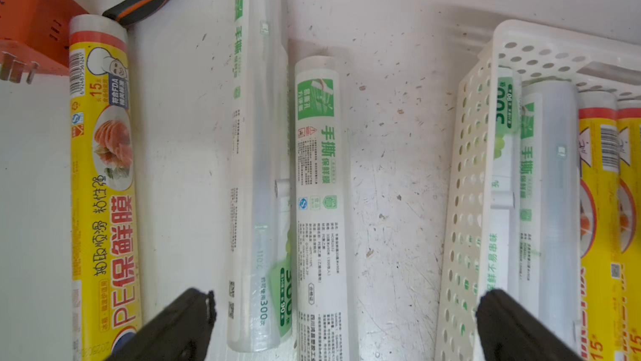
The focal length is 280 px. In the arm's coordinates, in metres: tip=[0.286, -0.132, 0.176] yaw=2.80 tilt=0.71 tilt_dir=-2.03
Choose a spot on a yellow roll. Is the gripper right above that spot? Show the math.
Yellow roll: pixel (103, 176)
Where the gripper would land: (329, 255)
Offset right in the picture ≈ -0.176 m
Offset up in the picture ≈ 0.055 m
Picture right, in the arm's axes = (cos(yaw), sin(yaw)) = (cos(2.80), sin(2.80)) = (-0.942, 0.335)
Picture up, in the arm's axes = (-sin(yaw), cos(yaw)) = (-0.335, -0.942)
Move = offset right * picture right + offset up * picture up = -0.176 * (-0.942, 0.335) + 0.055 * (-0.335, -0.942) = (0.147, -0.111) m
Goal = tip + move = (0.286, -0.132) + (0.147, -0.111) = (0.433, -0.243) m
Distance to move = sqrt(0.147^2 + (-0.111)^2) = 0.184 m
Lined up (within 0.02 m)? 0.184 >= 0.02, so no
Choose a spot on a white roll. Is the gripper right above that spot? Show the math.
White roll: pixel (320, 198)
Where the gripper would land: (329, 255)
Offset right in the picture ≈ -0.006 m
Offset up in the picture ≈ 0.039 m
Picture right, in the arm's axes = (cos(yaw), sin(yaw)) = (cos(2.80), sin(2.80)) = (-0.942, 0.335)
Picture up, in the arm's axes = (-sin(yaw), cos(yaw)) = (-0.335, -0.942)
Move = offset right * picture right + offset up * picture up = -0.006 * (-0.942, 0.335) + 0.039 * (-0.335, -0.942) = (-0.007, -0.039) m
Goal = tip + move = (0.286, -0.132) + (-0.007, -0.039) = (0.279, -0.171) m
Distance to move = sqrt((-0.007)^2 + (-0.039)^2) = 0.040 m
Lined up (within 0.02 m)? 0.040 >= 0.02, so no
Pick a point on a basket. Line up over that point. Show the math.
Basket: pixel (463, 198)
Where the gripper would land: (329, 255)
Offset right in the picture ≈ 0.113 m
Offset up in the picture ≈ 0.040 m
Picture right, in the arm's axes = (cos(yaw), sin(yaw)) = (cos(2.80), sin(2.80)) = (-0.942, 0.335)
Picture up, in the arm's axes = (-sin(yaw), cos(yaw)) = (-0.335, -0.942)
Move = offset right * picture right + offset up * picture up = 0.113 * (-0.942, 0.335) + 0.040 * (-0.335, -0.942) = (-0.120, 0.000) m
Goal = tip + move = (0.286, -0.132) + (-0.120, 0.000) = (0.166, -0.132) m
Distance to move = sqrt((-0.120)^2 + 0.000^2) = 0.120 m
Lined up already (within 0.02 m)? 0.120 >= 0.02, so no
